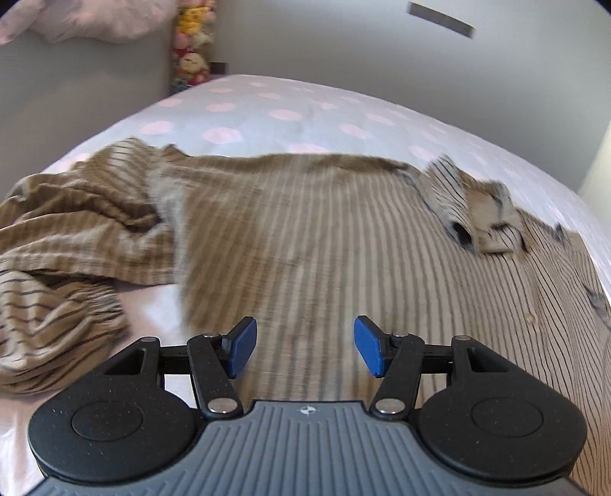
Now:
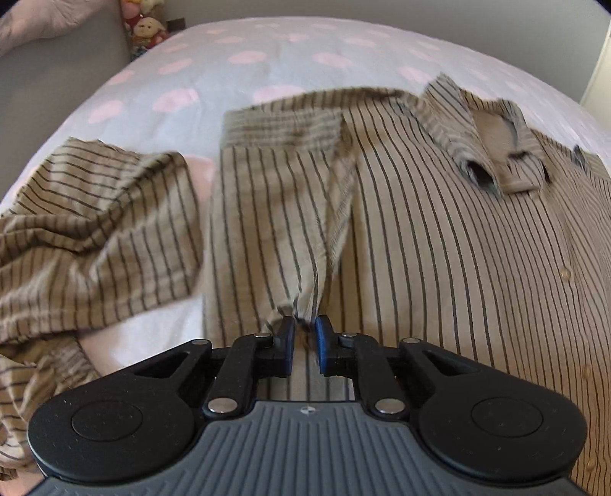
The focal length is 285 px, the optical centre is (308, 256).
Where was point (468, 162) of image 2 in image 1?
[454, 224]
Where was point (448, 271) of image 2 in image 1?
[426, 297]
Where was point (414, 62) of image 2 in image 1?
[423, 143]
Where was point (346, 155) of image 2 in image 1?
[357, 206]
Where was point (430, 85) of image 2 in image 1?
[432, 163]
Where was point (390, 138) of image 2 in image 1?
[392, 198]
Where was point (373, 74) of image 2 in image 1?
[387, 148]
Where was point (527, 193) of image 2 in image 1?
[501, 254]
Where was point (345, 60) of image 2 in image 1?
[365, 133]
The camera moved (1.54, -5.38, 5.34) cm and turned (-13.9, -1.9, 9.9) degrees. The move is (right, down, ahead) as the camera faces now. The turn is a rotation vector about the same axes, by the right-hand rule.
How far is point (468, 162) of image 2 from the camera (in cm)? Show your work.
Match in image 1: (454, 224)
Lens distortion: too large to triangulate
Depth by eye ~ 25.0 cm
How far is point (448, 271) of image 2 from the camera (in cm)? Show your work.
Match in image 1: (426, 297)
Lens distortion: too large to triangulate
Depth by eye ~ 19.6 cm
